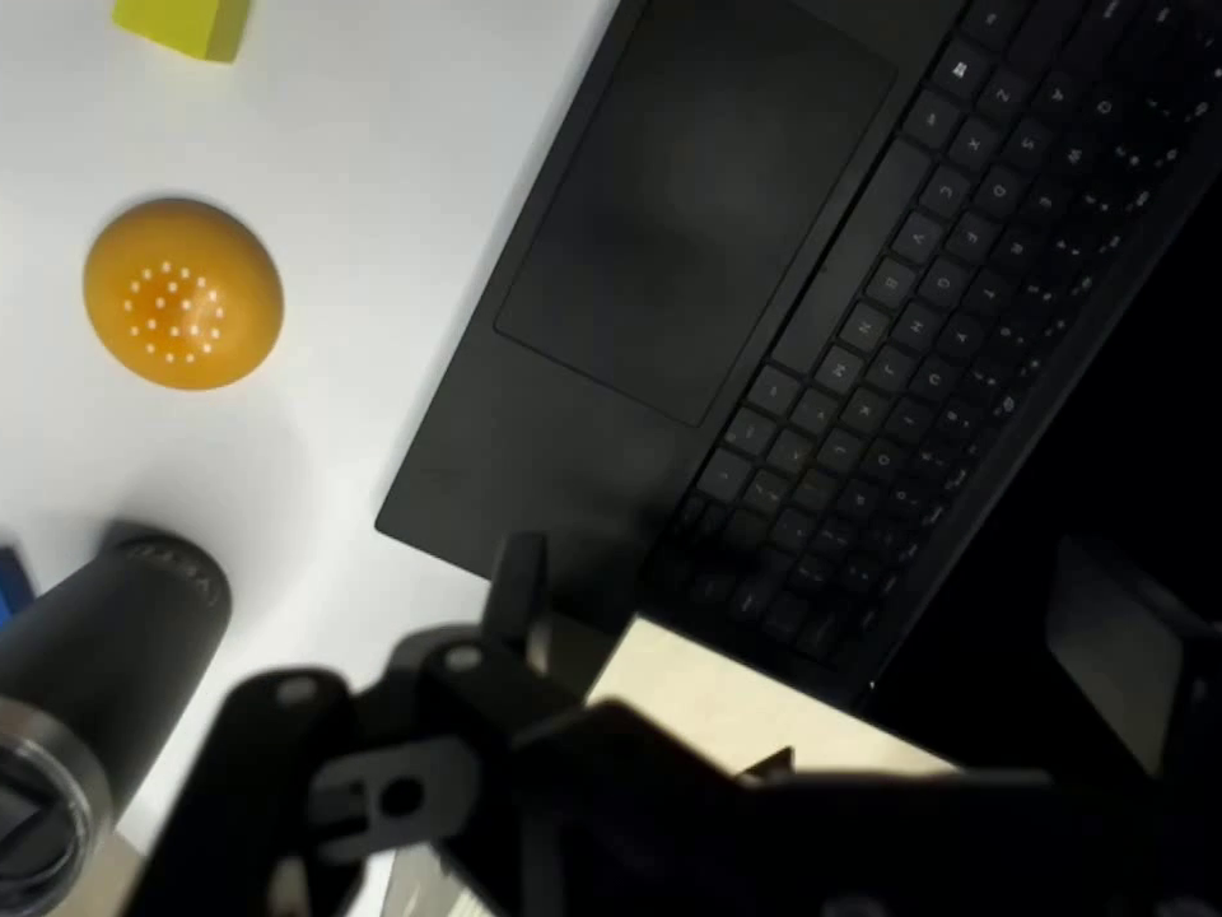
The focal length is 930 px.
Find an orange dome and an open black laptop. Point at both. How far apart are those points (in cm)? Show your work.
Orange dome: at (183, 293), depth ≈ 33.5 cm
Open black laptop: at (690, 256), depth ≈ 34.8 cm
Offset across the image ≈ 18.3 cm
Depth offset = 34.8 - 33.5 = 1.3 cm
Total distance = √(offset across the image² + depth offset²) = √(18.3² + 1.3²) = 18.3 cm
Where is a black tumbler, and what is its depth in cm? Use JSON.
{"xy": [93, 650], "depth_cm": 29.8}
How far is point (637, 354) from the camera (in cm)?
35.8
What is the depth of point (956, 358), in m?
0.364
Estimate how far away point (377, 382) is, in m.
0.365
